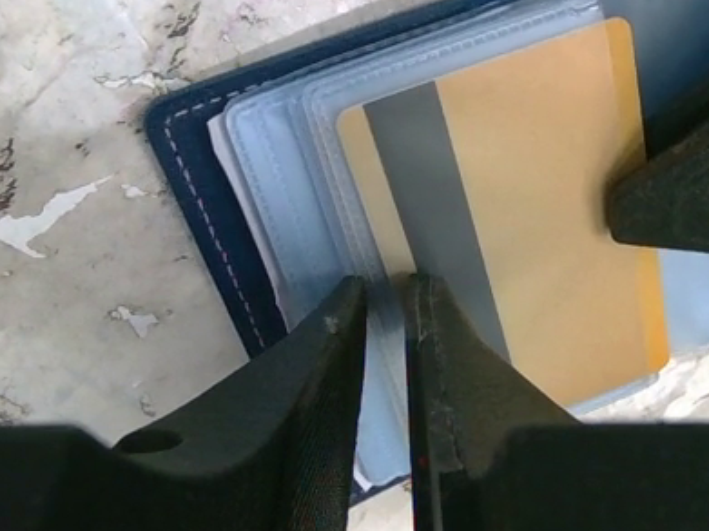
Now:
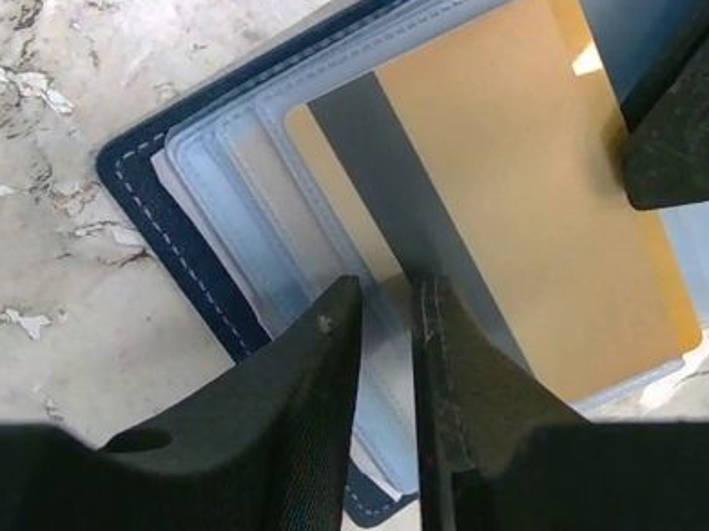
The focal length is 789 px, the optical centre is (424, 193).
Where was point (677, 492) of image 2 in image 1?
on the gripper
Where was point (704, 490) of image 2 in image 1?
on the gripper
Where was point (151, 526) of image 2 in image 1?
on the gripper
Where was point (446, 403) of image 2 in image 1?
on the gripper
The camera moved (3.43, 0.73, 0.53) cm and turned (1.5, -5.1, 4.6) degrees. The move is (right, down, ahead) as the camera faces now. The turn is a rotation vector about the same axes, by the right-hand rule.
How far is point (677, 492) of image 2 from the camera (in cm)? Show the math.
Same point in image 1: it moves with the camera, so can't triangulate
Depth ≈ 3.2 cm
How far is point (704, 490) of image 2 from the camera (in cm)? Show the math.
Same point in image 1: it moves with the camera, so can't triangulate
Depth ≈ 3.2 cm
